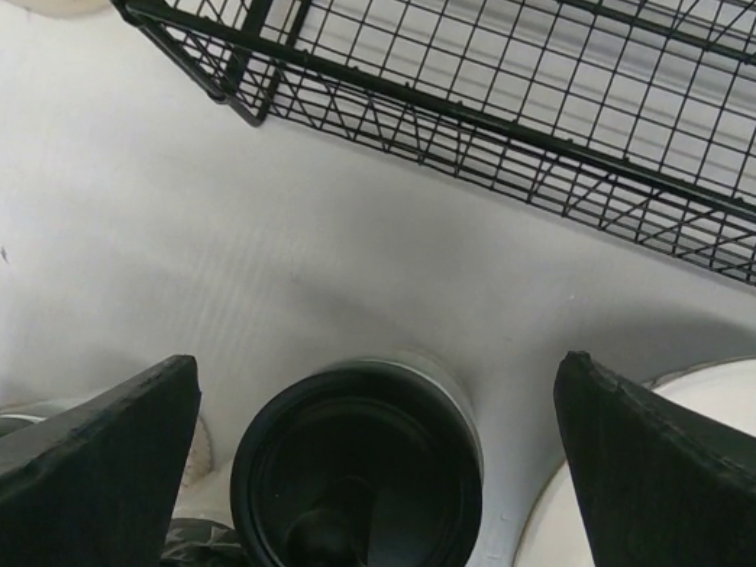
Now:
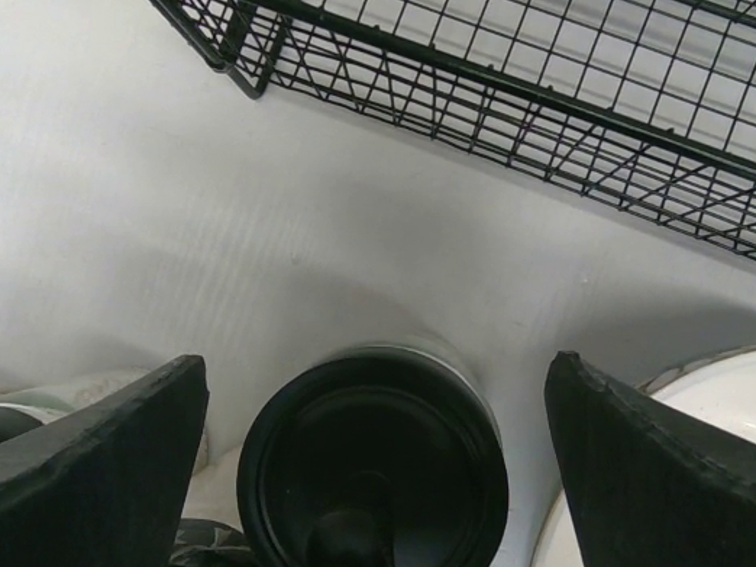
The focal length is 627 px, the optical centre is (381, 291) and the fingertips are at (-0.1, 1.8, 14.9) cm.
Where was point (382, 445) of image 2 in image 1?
[365, 451]
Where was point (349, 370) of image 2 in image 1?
[338, 382]
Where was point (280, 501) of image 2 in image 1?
[269, 501]
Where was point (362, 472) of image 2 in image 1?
[346, 476]
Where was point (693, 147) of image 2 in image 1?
[664, 180]
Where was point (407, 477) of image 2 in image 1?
[388, 482]
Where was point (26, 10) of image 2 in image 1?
[44, 46]
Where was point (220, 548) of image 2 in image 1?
[216, 545]
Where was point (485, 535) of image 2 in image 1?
[461, 538]
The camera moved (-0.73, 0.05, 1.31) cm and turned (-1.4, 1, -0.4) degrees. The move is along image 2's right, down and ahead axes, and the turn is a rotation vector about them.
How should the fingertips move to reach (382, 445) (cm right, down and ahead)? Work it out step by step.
In image 1: (365, 451)
Lens distortion: small
Corrected for the turn = (365, 451) rotated by (1.4, -1, 0.4) degrees = (353, 435)
Shift in x = 353 - 382 = -29 px
Pixels from centre = 353 - 381 = -28 px
Depth = (focal length * move right - pixels from centre * move ahead) / shift = (627 * (-0.73) - (-28) * 1.31) / (-29) = (-457.71 - (-36.68)) / (-29) = -421.03 / (-29) = 14.5 cm
Right of the camera = (x - centre x) * depth / focal length = (382 - 381) * 14.5 / 627 = 0.0 cm
Down from the camera = (y - centre y) * depth / focal length = (445 - 291) * 14.5 / 627 = 3.6 cm
From the fingertips = (right, down, depth) - fingertips = (0.0, 3.6, 14.5) - (-0.1, 1.8, 14.9) = (0.1, 1.8, -0.4) cm
Is that point where the fingertips would close? yes
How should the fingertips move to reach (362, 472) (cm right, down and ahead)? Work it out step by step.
In image 1: (346, 476)
Lens distortion: small
Corrected for the turn = (346, 476) rotated by (1.4, -1, 0.4) degrees = (334, 459)
Shift in x = 334 - 362 = -28 px
Pixels from centre = 334 - 381 = -47 px
Depth = (focal length * move right - pixels from centre * move ahead) / shift = (627 * (-0.73) - (-47) * 1.31) / (-28) = (-457.71 - (-61.57)) / (-28) = -396.14 / (-28) = 14.1 cm
Right of the camera = (x - centre x) * depth / focal length = (362 - 381) * 14.1 / 627 = -0.4 cm
Down from the camera = (y - centre y) * depth / focal length = (472 - 291) * 14.1 / 627 = 4.1 cm
From the fingertips = (right, down, depth) - fingertips = (-0.4, 4.1, 14.1) - (-0.1, 1.8, 14.9) = (-0.3, 2.3, -0.8) cm
Is that point where the fingertips would close? yes
